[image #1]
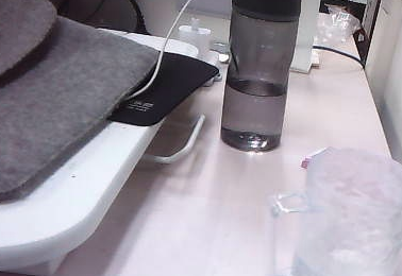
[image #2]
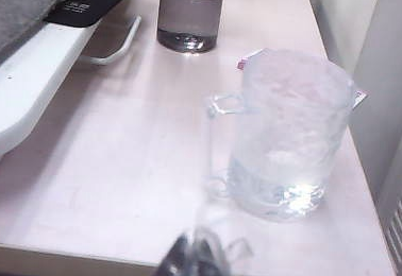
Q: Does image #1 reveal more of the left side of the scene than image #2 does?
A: Yes.
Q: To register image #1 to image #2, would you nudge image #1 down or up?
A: Up.
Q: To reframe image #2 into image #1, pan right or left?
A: Left.
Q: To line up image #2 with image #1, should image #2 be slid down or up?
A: Down.
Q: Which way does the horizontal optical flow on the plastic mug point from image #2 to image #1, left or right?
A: Right.
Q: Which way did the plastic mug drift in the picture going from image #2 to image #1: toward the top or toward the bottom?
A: Toward the bottom.
